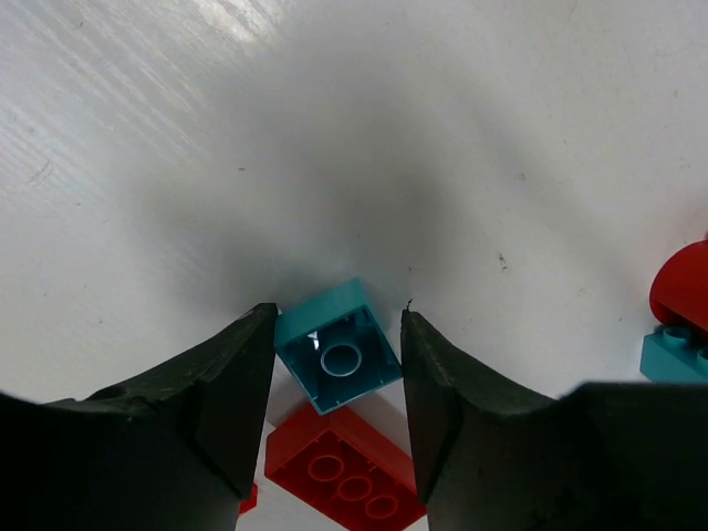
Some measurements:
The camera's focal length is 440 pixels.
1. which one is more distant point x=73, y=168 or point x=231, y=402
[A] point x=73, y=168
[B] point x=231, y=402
[A] point x=73, y=168
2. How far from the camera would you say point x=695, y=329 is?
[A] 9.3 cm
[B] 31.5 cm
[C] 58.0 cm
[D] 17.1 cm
[D] 17.1 cm
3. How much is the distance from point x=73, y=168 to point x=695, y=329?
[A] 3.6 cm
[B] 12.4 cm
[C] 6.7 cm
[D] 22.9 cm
[D] 22.9 cm
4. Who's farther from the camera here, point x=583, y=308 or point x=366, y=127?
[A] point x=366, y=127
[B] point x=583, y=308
[B] point x=583, y=308
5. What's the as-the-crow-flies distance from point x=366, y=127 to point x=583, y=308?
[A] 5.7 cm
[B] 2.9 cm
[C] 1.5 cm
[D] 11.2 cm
[D] 11.2 cm
